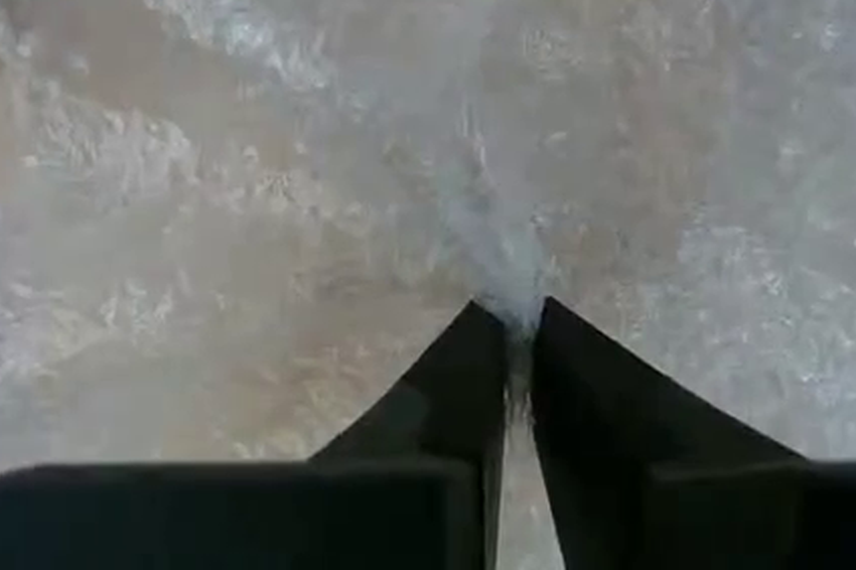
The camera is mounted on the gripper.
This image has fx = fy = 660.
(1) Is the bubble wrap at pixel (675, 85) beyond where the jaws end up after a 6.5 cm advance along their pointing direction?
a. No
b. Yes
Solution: a
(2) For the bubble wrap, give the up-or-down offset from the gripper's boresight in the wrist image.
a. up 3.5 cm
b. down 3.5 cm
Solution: a
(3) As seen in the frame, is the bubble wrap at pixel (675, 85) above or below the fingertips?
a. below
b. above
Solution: b
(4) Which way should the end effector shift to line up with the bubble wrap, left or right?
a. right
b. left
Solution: a
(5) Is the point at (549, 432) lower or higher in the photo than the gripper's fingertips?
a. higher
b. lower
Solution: b
